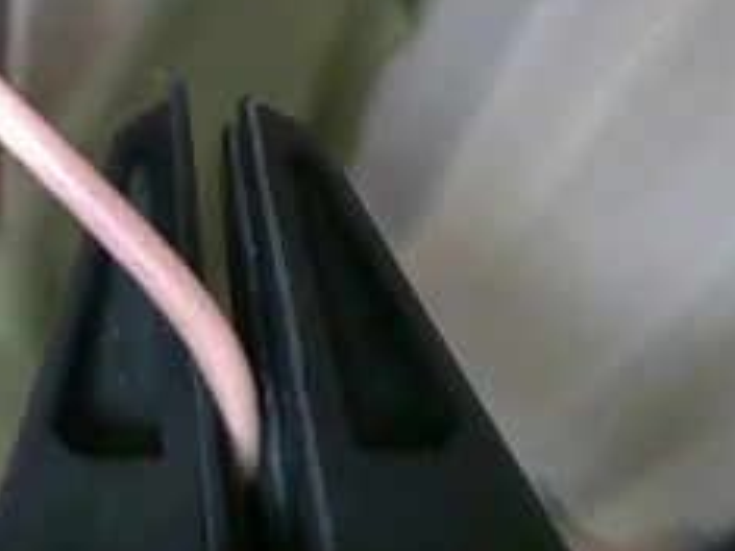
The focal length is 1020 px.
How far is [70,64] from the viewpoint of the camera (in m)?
0.810

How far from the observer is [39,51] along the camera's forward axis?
80.1 cm

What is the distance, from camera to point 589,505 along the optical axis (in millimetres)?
1309

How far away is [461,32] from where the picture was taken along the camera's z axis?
800mm

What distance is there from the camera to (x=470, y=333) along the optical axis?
1131 millimetres

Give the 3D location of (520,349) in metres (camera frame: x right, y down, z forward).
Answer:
(0.155, 0.075, 1.153)

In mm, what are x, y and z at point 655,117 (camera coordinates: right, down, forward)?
(219, -126, 854)

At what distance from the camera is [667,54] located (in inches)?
31.53

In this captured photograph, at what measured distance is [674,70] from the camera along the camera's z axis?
0.813m

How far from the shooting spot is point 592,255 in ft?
3.284

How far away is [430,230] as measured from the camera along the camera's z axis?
99.4cm

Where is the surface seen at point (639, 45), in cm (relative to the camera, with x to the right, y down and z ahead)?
(19.5, -17.0, 79.4)

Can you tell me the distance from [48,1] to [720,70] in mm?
506
